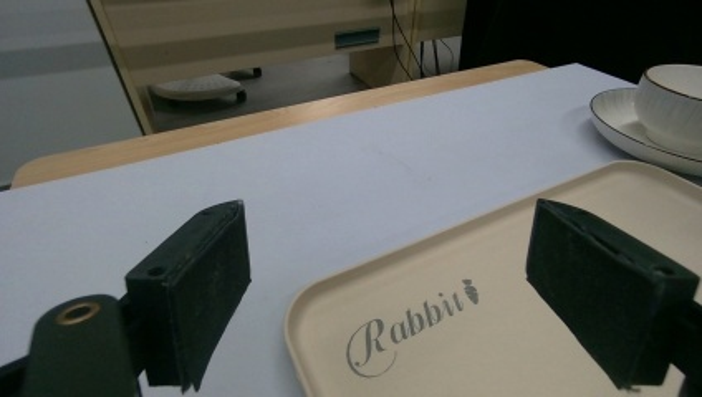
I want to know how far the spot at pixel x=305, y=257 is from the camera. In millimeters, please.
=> Approximately 270 mm
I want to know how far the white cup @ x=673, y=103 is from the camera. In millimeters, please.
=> Approximately 335 mm
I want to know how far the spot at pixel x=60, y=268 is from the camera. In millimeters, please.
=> Approximately 261 mm
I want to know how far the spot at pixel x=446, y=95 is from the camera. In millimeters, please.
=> Approximately 500 mm
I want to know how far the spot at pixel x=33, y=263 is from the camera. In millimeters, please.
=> Approximately 265 mm
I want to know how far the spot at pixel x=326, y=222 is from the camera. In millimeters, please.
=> Approximately 300 mm
